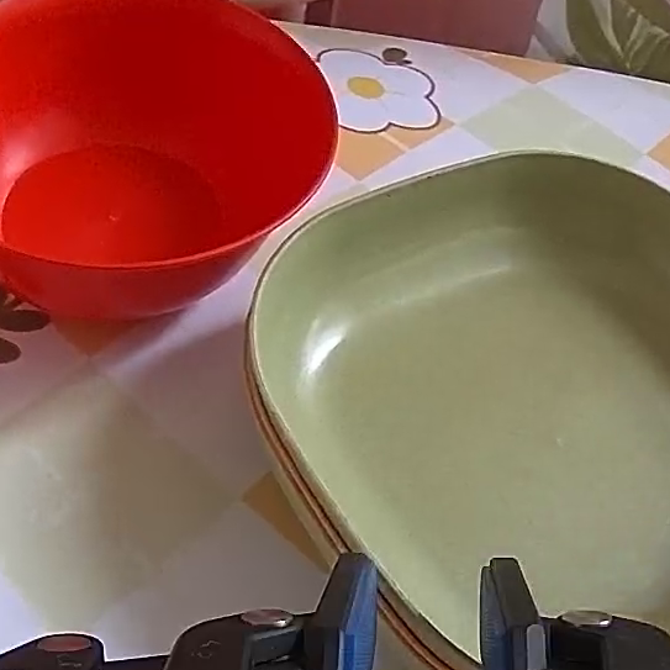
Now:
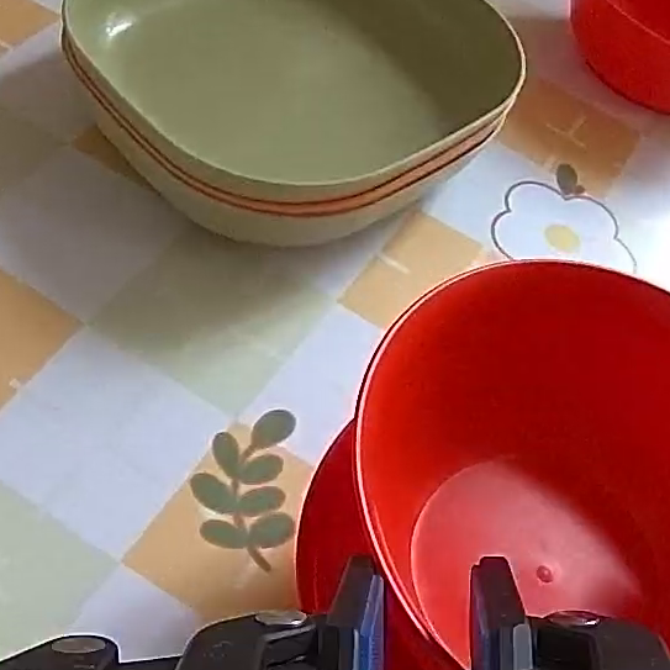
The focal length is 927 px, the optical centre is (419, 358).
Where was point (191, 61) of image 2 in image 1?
[423, 387]
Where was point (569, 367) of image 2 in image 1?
out of view
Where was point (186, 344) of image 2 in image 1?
out of view
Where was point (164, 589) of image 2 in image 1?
out of view
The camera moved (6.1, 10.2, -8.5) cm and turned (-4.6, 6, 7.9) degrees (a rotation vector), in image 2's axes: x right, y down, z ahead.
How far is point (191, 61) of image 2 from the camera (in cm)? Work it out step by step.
Match in image 1: (423, 387)
Lens distortion: too large to triangulate
Depth: about 32.9 cm
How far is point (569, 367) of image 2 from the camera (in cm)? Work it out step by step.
Match in image 1: out of view, so can't triangulate
Depth: about 22.0 cm
